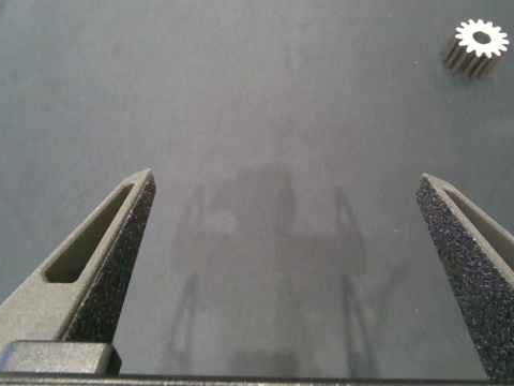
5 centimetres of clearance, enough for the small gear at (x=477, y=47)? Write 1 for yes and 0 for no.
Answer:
1
